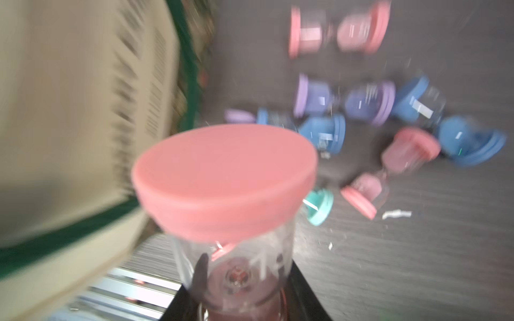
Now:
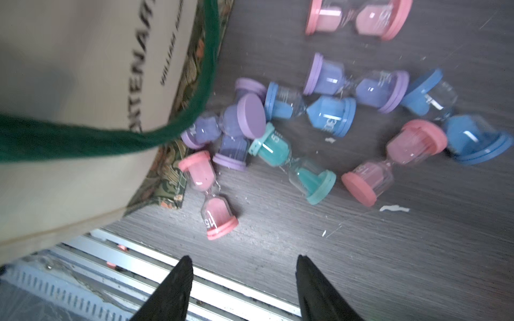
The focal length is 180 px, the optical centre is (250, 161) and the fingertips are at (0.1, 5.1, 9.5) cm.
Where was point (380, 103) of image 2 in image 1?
[369, 117]
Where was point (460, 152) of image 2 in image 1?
[455, 154]
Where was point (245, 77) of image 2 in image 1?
[233, 107]
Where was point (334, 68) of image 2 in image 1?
[321, 88]
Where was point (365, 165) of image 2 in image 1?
[362, 179]
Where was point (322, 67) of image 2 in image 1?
[309, 90]
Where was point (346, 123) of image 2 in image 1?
[339, 140]
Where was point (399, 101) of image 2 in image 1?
[388, 114]
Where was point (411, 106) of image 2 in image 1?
[401, 116]
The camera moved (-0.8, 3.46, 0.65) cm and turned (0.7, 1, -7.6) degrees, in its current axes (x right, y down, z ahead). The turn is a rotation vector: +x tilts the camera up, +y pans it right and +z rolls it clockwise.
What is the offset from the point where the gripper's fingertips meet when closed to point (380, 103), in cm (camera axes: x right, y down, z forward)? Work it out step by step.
Match in image 1: (369, 117)
Lens distortion: small
Without the rotation = (369, 117) rotated by (-0.7, -1, 7.6) degrees = (369, 135)
Parallax in y = 135 - 103 = 32 px
Pixels from centre = 135 - 161 = -26 px
Depth = (focal length × move down - pixels from centre × move ahead) / parallax = (180 × 3.46 - (-26) × 0.65) / 32 = (622.8 - (-16.9)) / 32 = 639.7 / 32 = 20.0 cm
Right of the camera ≈ 14.4 cm
Down from the camera ≈ -6.0 cm
From the fingertips = (right, down, depth) - fingertips = (14.4, -6.0, 20.0) - (0.1, 5.1, 9.5) = (14.3, -11.1, 10.5) cm
If I closed now, would that point be between the fingertips? no
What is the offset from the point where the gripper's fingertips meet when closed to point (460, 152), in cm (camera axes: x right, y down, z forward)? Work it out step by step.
Match in image 1: (455, 154)
Lens distortion: small
Without the rotation = (455, 154) rotated by (-0.7, -1, 7.6) degrees = (447, 183)
Parallax in y = 183 - 152 = 31 px
Pixels from centre = 183 - 161 = 22 px
Depth = (focal length × move down - pixels from centre × move ahead) / parallax = (180 × 3.46 - 22 × 0.65) / 31 = (622.8 - 14.3) / 31 = 608.5 / 31 = 19.6 cm
Right of the camera = (x - centre x) × depth / focal length = (460 - 250) × 19.6 / 180 = 22.9 cm
Down from the camera = (y - centre y) × depth / focal length = (152 - 161) × 19.6 / 180 = -1.0 cm
From the fingertips = (right, down, depth) - fingertips = (22.9, -1.0, 19.6) - (0.1, 5.1, 9.5) = (22.8, -6.1, 10.1) cm
If I closed now, would that point be between the fingertips? no
